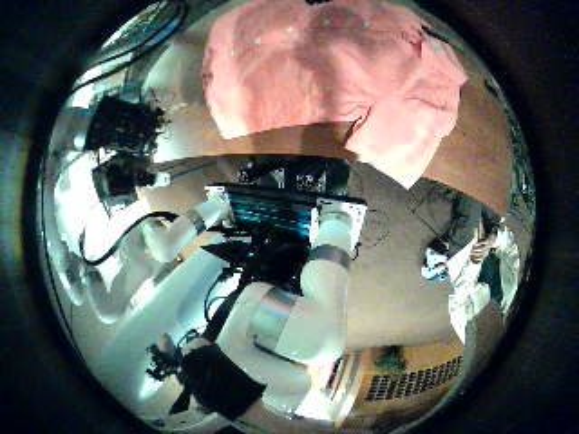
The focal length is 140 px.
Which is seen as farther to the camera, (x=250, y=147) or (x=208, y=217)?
(x=208, y=217)

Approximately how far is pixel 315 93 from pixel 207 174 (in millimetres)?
1749

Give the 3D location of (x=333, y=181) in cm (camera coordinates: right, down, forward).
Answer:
(25.5, -16.4, 67.4)

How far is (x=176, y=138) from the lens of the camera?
0.41 meters

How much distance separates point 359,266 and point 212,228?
4.571ft

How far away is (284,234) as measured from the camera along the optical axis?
47.7 cm

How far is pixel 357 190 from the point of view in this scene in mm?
937

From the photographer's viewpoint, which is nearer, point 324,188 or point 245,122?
point 245,122

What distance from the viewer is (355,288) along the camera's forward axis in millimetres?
1429

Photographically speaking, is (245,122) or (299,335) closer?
(299,335)

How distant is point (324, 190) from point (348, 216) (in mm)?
408

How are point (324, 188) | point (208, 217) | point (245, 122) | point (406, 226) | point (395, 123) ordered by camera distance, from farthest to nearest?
point (406, 226) > point (324, 188) > point (208, 217) > point (245, 122) > point (395, 123)

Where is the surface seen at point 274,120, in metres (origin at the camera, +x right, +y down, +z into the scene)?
(-0.022, -0.199, 0.255)

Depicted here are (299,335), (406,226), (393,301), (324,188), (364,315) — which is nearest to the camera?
(299,335)

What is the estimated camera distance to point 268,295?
0.585ft

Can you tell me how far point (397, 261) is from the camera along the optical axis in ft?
3.37

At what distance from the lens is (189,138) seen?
0.38 m

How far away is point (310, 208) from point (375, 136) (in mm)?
244

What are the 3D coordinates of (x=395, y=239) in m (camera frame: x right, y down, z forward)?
(0.949, 0.226, 0.954)

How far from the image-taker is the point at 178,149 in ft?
1.42

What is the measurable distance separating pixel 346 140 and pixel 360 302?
2.12 m

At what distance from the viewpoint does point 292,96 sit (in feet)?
0.71

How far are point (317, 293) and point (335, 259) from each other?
0.07 metres
